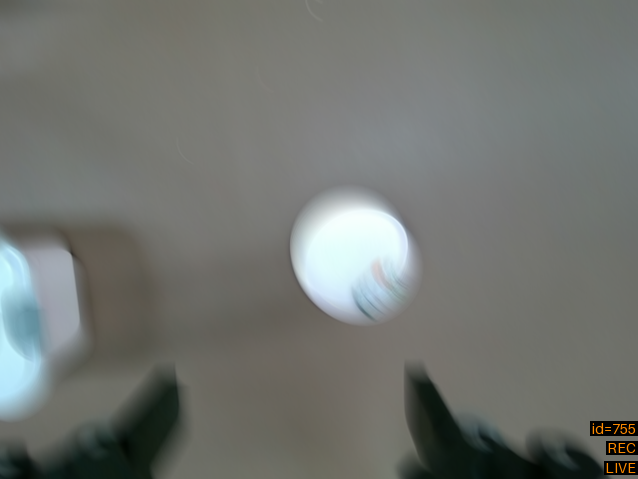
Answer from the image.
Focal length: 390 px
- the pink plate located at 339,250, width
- roughly 0.186 m
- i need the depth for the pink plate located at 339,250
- Estimated at 0.620 m.
